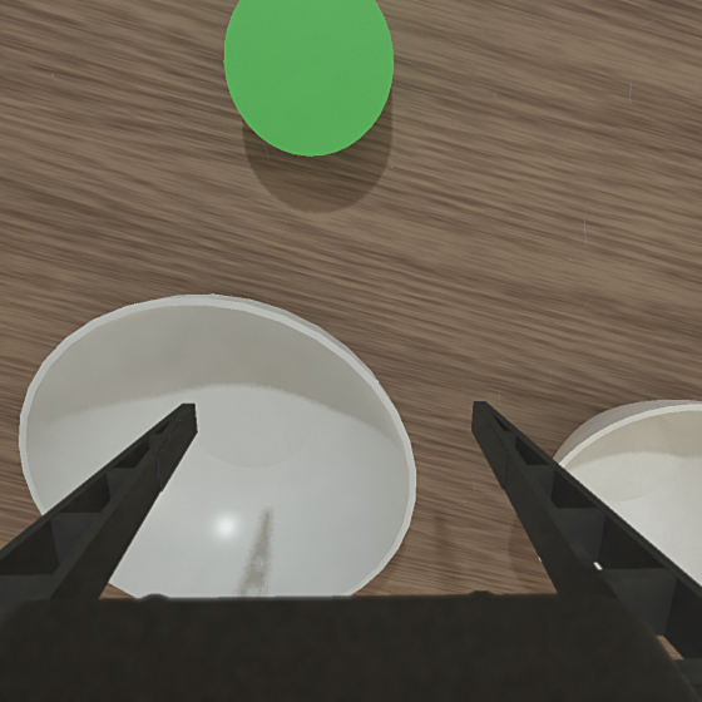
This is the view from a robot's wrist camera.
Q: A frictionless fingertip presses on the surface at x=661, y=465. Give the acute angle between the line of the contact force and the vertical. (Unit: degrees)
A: 0
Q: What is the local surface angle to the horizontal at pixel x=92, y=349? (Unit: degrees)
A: 67
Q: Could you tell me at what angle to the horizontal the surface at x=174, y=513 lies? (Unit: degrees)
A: 49
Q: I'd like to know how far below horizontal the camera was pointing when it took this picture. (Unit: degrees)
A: 65
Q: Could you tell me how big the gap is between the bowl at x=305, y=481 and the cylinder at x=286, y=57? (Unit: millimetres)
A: 60
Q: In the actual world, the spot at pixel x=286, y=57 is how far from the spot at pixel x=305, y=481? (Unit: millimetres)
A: 212
